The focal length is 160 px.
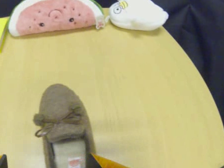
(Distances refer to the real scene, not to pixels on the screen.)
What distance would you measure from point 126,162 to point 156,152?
0.065 metres

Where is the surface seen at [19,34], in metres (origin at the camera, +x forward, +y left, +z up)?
(0.421, 0.274, 0.182)

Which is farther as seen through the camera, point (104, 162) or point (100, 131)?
point (100, 131)

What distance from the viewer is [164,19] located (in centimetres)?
49.1

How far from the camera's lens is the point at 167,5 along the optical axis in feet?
2.664

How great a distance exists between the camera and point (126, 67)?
0.419 m

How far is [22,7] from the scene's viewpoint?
1.208 ft

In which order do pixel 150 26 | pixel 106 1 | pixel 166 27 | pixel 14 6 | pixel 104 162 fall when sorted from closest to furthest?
pixel 104 162 → pixel 150 26 → pixel 14 6 → pixel 106 1 → pixel 166 27

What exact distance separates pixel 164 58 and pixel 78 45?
0.877 ft

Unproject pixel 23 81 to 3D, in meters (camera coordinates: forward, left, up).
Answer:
(0.331, 0.200, 0.006)

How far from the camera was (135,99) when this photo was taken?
35.1 centimetres

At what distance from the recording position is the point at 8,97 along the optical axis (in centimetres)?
29.4

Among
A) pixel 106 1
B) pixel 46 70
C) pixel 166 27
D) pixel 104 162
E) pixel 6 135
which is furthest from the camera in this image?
pixel 166 27

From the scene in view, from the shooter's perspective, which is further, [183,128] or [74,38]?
[74,38]

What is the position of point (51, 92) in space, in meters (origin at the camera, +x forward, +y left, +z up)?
(0.275, 0.108, -0.017)

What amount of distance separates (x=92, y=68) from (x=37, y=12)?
24.3cm

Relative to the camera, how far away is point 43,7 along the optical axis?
1.254ft

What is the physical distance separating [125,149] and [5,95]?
0.278m

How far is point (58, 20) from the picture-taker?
420 millimetres

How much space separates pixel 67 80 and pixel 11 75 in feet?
0.466

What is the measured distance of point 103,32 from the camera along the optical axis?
1.672ft

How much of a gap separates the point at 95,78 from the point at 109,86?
0.136ft

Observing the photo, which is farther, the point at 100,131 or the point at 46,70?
the point at 46,70
